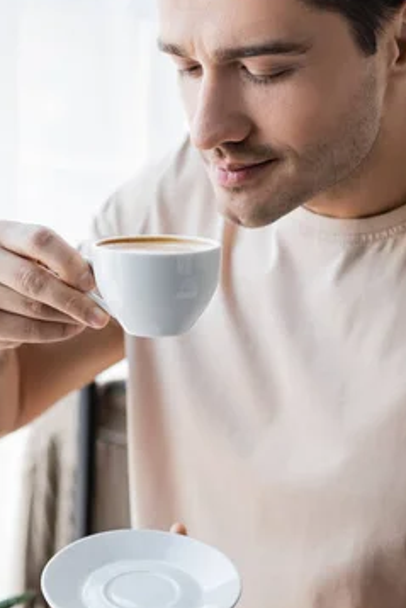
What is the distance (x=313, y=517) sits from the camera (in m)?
1.08

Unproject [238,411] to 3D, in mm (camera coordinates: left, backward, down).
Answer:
(-40, -1147, 120)

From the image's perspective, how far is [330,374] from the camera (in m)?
1.10

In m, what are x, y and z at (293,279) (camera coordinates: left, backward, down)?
(-0.10, -1.15, -0.03)

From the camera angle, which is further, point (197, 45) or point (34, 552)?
point (34, 552)

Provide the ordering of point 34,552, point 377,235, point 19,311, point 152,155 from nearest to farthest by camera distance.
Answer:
1. point 19,311
2. point 377,235
3. point 34,552
4. point 152,155

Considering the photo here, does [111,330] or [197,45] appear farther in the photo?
[111,330]

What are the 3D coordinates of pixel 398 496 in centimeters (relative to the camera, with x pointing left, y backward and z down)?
(-19, -104, 19)

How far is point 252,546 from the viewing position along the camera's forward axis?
44.5 inches

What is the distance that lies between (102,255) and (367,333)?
38cm

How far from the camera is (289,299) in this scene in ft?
3.75

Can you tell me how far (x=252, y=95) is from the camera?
3.16 ft

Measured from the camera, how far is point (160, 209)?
1243mm

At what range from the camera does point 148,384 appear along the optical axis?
1.22m

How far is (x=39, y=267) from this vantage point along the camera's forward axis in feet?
2.93

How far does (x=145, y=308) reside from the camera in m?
0.83

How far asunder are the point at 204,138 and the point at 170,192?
0.30m

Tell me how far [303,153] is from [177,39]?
167 millimetres

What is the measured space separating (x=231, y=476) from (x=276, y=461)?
0.20 feet

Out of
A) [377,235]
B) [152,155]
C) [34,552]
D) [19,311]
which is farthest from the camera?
[152,155]

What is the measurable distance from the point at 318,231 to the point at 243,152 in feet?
0.59

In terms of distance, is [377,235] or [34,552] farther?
[34,552]

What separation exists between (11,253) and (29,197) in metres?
0.64
